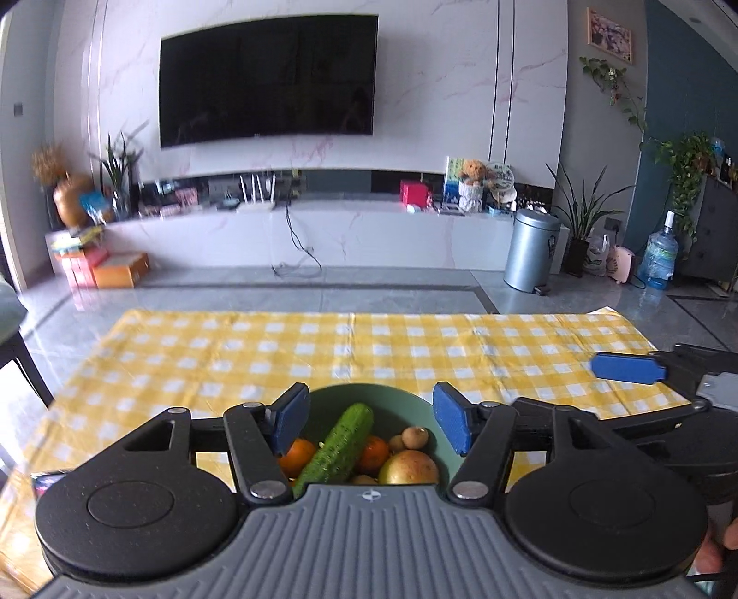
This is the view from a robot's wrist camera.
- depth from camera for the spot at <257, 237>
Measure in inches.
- Roughly 67.9 inches from the viewpoint.
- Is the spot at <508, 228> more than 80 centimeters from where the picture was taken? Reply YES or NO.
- YES
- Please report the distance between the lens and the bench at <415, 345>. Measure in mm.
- 579 millimeters or so.
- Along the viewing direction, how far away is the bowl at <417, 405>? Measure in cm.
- Around 35.9 centimeters.
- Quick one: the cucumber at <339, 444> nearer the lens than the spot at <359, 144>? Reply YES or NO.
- YES
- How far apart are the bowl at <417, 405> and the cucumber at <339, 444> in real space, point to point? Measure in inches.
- About 3.9 inches.
